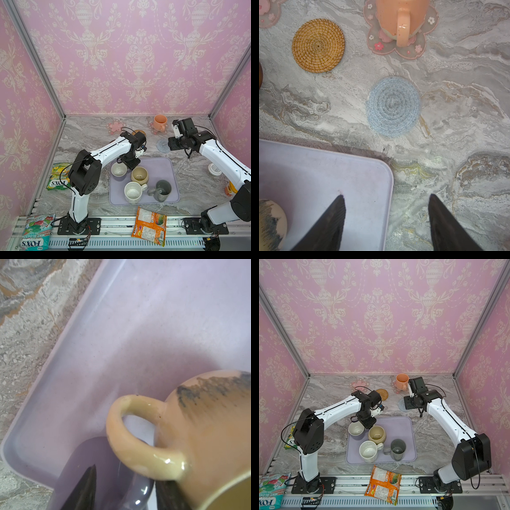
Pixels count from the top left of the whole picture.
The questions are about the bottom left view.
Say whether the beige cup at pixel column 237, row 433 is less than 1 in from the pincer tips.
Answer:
nope
